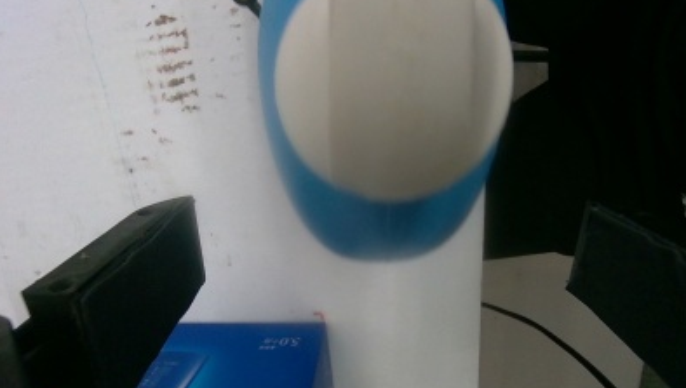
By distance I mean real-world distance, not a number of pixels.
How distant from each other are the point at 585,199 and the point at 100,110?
0.471m

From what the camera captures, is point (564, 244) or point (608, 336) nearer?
point (564, 244)

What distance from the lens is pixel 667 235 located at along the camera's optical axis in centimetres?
6.9

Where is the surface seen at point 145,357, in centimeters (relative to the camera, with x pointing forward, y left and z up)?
(7.2, 3.8, -3.1)

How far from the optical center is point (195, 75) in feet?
0.969

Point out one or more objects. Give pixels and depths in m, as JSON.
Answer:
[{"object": "blue carton", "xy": [241, 367], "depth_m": 0.297}]

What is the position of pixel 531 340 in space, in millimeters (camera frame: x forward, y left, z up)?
(1125, -572, -442)

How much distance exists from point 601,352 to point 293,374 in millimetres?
1229

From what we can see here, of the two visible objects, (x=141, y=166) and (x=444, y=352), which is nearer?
(x=141, y=166)

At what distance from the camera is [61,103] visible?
310mm

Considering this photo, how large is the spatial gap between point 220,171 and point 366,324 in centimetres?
18.8

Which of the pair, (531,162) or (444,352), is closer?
(444,352)

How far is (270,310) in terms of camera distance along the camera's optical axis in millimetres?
350

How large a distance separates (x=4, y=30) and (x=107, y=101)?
90 mm

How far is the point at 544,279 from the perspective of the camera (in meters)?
1.080

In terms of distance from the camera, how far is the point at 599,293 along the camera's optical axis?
81 mm

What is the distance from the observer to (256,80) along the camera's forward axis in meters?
0.293

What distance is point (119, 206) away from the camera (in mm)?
332
